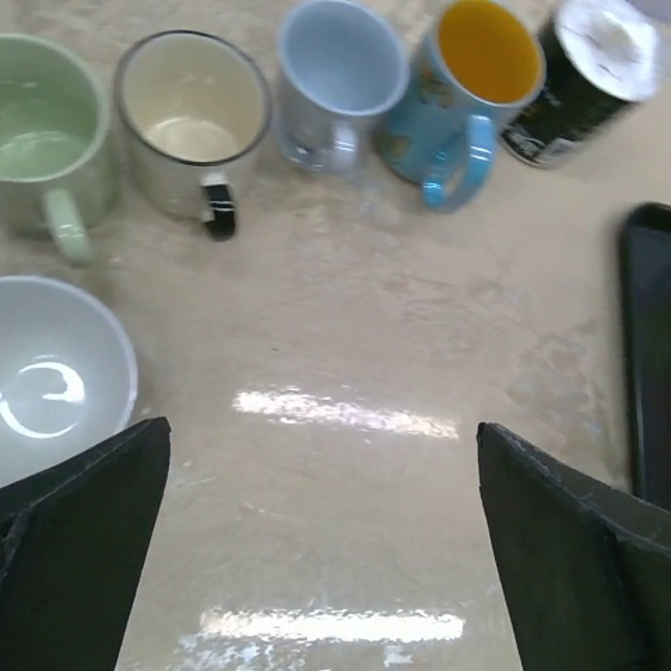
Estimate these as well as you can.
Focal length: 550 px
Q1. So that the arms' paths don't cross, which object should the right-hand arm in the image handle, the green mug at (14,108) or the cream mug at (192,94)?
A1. the cream mug

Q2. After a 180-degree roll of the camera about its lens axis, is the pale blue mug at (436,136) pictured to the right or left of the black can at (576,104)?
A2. right

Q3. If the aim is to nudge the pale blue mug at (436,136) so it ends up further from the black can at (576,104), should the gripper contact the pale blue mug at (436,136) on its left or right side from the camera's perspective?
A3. right

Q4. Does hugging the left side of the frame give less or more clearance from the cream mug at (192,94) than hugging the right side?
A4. less

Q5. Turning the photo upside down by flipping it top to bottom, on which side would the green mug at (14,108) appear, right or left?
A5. left

